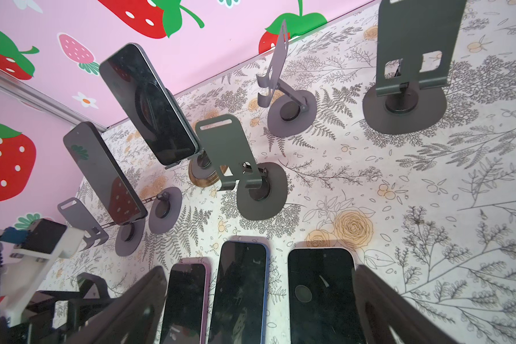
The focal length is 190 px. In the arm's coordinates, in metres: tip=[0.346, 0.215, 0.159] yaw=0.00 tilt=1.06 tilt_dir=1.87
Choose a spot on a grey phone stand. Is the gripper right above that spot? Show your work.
Grey phone stand: pixel (418, 25)
Going straight down, the gripper lands at: (318, 281)
Gap right in the picture ~ 0.131 m
Gap up in the picture ~ 0.176 m
Picture right, in the arm's axes = (cos(yaw), sin(yaw)) = (cos(0.00), sin(0.00)) = (1.000, 0.000)
Picture up, in the arm's axes = (-sin(yaw), cos(yaw)) = (0.000, 1.000)
Move = gap right * picture right + gap up * picture up = 0.131 * (1.000, 0.000) + 0.176 * (0.000, 1.000) = (0.131, 0.176) m
Target = tip + move = (0.346, 0.215) + (0.131, 0.176) = (0.477, 0.391) m
Distance to move = sqrt(0.131**2 + 0.176**2) = 0.219 m
Lined up (within 0.02 m)? 0.219 >= 0.02, so no
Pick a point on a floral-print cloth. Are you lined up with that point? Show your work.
Floral-print cloth: pixel (426, 201)
Going straight down, the gripper lands at: (318, 281)
Gap right in the picture ~ 0.115 m
Gap up in the picture ~ 0.065 m
Picture right, in the arm's axes = (cos(yaw), sin(yaw)) = (cos(0.00), sin(0.00)) = (1.000, 0.000)
Picture up, in the arm's axes = (-sin(yaw), cos(yaw)) = (0.000, 1.000)
Move = gap right * picture right + gap up * picture up = 0.115 * (1.000, 0.000) + 0.065 * (0.000, 1.000) = (0.115, 0.065) m
Target = tip + move = (0.346, 0.215) + (0.115, 0.065) = (0.461, 0.280) m
Distance to move = sqrt(0.115**2 + 0.065**2) = 0.132 m
Lined up (within 0.02 m)? 0.132 >= 0.02, so no
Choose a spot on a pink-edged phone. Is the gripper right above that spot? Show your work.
Pink-edged phone: pixel (185, 308)
Going straight down, the gripper lands at: (318, 281)
Gap right in the picture ~ -0.179 m
Gap up in the picture ~ -0.027 m
Picture right, in the arm's axes = (cos(yaw), sin(yaw)) = (cos(0.00), sin(0.00)) = (1.000, 0.000)
Picture up, in the arm's axes = (-sin(yaw), cos(yaw)) = (0.000, 1.000)
Move = gap right * picture right + gap up * picture up = -0.179 * (1.000, 0.000) + (-0.027) * (0.000, 1.000) = (-0.179, -0.027) m
Target = tip + move = (0.346, 0.215) + (-0.179, -0.027) = (0.167, 0.188) m
Distance to move = sqrt((-0.179)**2 + (-0.027)**2) = 0.181 m
Lined up (within 0.02 m)? 0.181 >= 0.02, so no
